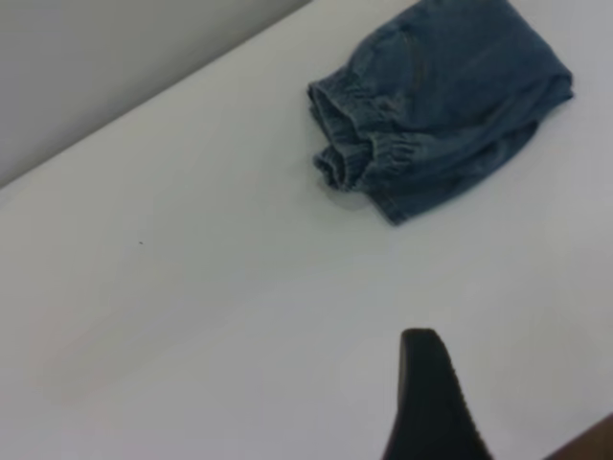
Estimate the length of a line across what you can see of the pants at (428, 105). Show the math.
Real span ~ 26.0 cm
Edge pixels: (329, 185), (529, 25)
Apparent span = sqrt((529 - 329)**2 + (185 - 25)**2) = 256 px
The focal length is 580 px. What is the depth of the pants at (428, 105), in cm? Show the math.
Depth = focal length * real span / apparent span = 580 * 26.0 / 256 = 58.9 cm
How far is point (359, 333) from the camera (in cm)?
55.6
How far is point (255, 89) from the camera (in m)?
0.704
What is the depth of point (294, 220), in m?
0.619
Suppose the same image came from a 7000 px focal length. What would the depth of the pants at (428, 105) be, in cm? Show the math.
Depth = focal length * real span / apparent span = 7000 * 26.0 / 256 = 710.9 cm
